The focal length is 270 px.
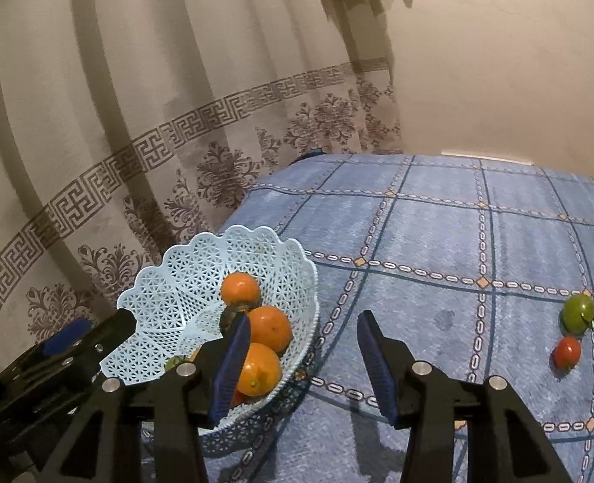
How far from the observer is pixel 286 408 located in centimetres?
16.9

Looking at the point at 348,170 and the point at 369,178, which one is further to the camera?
the point at 348,170

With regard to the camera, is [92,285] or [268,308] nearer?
[268,308]

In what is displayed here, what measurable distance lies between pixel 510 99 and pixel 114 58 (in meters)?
1.108

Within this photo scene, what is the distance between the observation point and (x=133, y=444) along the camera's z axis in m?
0.049

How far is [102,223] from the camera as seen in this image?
250 mm

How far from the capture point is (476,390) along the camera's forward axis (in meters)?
0.062

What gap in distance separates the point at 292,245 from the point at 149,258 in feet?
0.718

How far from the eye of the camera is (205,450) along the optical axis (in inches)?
5.93

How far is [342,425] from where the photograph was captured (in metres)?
0.150

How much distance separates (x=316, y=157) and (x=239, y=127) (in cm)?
17.8

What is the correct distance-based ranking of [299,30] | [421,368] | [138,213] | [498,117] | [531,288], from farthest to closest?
[498,117] > [299,30] > [138,213] > [531,288] > [421,368]

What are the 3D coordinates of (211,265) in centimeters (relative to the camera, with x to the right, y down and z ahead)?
(-9.6, 2.7, 29.0)

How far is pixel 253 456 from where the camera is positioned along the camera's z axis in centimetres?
14.2

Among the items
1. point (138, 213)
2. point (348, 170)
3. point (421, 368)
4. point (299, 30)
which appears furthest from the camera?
point (299, 30)

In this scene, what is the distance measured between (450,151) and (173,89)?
0.993 m

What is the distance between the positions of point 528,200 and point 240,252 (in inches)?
14.93

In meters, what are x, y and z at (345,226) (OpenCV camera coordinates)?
(0.058, -0.018, 0.314)

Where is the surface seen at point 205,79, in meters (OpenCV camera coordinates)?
(-0.153, -0.268, 0.365)

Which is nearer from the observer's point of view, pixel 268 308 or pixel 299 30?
pixel 268 308

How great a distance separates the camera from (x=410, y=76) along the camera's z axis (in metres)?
0.812

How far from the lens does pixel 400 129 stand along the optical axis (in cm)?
96.7

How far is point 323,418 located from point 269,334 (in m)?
0.074
